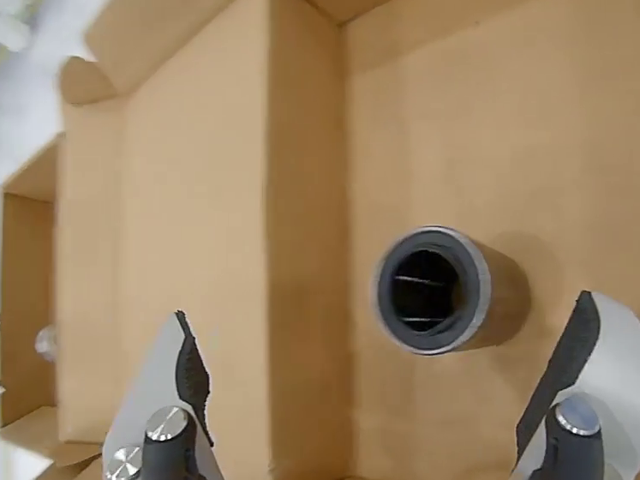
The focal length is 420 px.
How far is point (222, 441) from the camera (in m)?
0.25
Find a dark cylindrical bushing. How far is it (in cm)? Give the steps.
Position in the image: (466, 313)
Opposite edges: (440, 226), (460, 349)
Size in the image = √((460 − 440)² + (349 − 226)²) = 125 px
Real size ≈ 4.5 cm
Depth = focal length × real size ÷ size in the image = 420 × 4.5 ÷ 125 = 15.1 cm
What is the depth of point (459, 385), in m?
0.23
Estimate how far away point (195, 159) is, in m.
0.28
